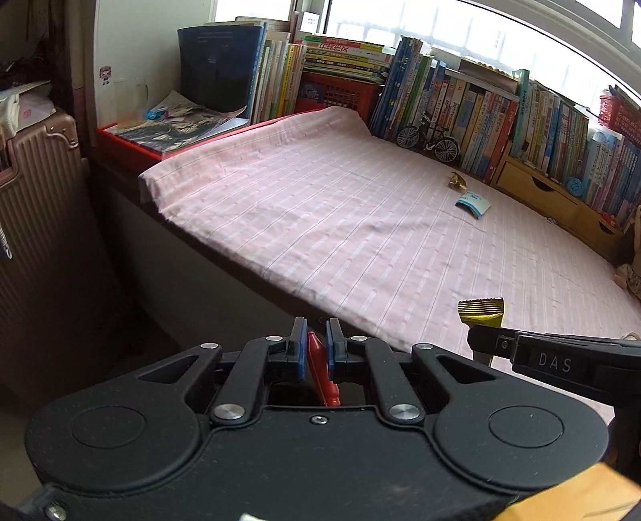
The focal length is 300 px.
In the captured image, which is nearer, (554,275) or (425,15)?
(554,275)

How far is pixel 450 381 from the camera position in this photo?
0.07 meters

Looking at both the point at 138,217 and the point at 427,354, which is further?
the point at 138,217

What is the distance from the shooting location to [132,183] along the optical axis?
426 millimetres

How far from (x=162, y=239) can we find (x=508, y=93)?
2.769 ft

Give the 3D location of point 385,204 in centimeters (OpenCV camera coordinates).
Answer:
(10.5, -7.7, 46.4)

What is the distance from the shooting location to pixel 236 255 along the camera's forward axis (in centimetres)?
32.8

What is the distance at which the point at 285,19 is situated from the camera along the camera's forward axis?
0.78 meters

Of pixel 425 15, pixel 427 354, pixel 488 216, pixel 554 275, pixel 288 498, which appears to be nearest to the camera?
pixel 288 498

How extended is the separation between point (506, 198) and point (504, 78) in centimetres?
31.4

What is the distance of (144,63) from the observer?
470mm

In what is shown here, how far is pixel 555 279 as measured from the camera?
0.40 meters

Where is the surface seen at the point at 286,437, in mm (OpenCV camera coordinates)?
(-7, 38, 53)

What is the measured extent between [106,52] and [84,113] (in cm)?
15.0

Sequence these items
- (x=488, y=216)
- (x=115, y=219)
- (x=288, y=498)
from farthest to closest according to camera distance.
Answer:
(x=115, y=219) → (x=488, y=216) → (x=288, y=498)

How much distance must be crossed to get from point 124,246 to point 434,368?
82.7cm

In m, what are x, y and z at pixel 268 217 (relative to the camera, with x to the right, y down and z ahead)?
(-0.067, -0.047, 0.387)

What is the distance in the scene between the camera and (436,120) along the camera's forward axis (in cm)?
68.9

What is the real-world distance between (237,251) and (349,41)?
2.205 ft

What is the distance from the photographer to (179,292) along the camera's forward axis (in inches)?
23.82

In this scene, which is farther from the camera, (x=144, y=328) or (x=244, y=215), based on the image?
(x=144, y=328)

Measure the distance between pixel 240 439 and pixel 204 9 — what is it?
823 mm

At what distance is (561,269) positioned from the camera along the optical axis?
1.418 feet
